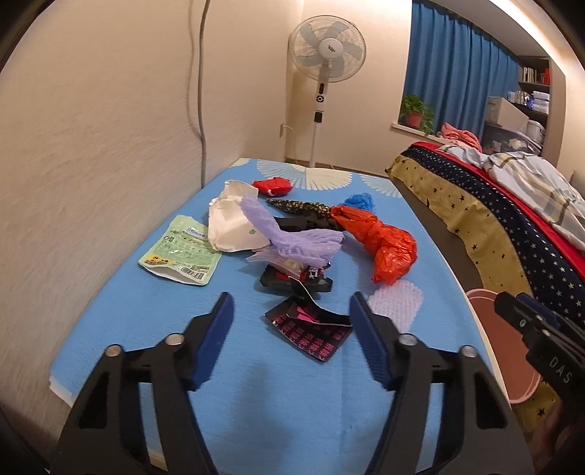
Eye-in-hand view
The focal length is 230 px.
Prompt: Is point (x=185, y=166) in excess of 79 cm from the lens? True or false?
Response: false

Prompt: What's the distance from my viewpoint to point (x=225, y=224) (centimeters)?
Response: roughly 34.0 cm

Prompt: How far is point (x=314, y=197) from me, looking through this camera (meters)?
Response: roughly 0.481 m

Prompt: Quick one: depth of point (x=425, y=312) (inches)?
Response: roughly 9.2 in

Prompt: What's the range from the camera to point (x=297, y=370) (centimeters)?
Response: roughly 17.2 cm

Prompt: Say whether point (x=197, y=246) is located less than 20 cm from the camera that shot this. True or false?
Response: false

